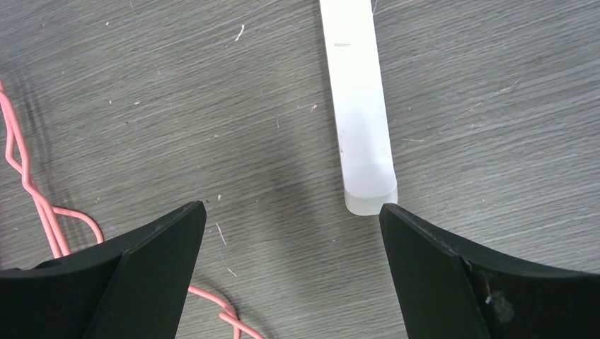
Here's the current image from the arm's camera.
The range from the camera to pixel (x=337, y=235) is 20 cm.
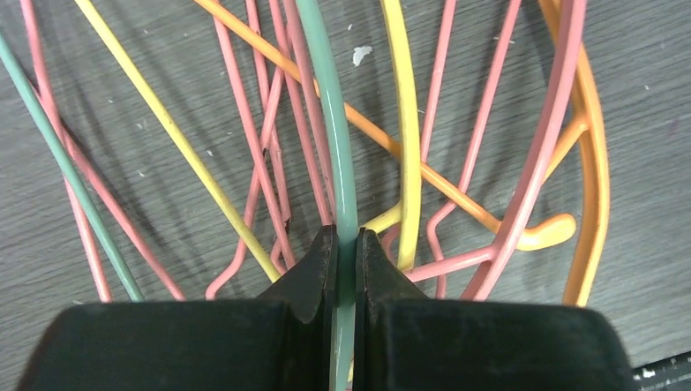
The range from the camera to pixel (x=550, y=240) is 16 cm.
